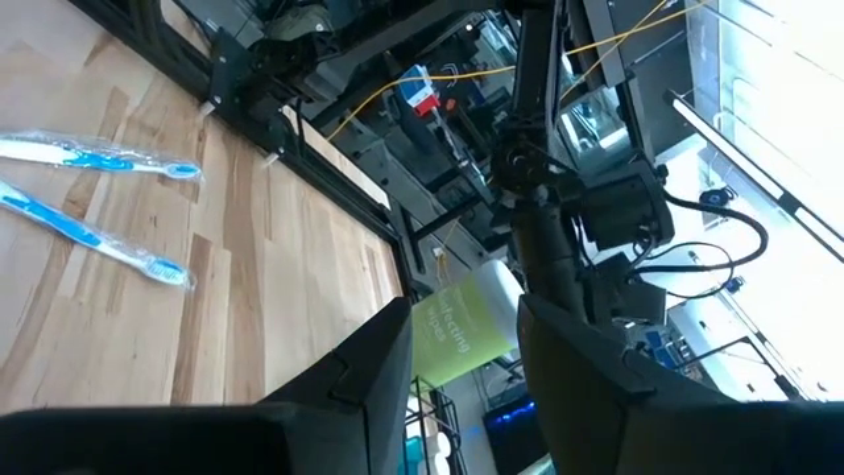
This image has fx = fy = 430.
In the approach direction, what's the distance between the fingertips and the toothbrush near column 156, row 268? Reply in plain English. Something like 219 mm.
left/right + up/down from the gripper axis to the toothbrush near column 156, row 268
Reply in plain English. It's 236 mm left and 89 mm down in the gripper's frame.
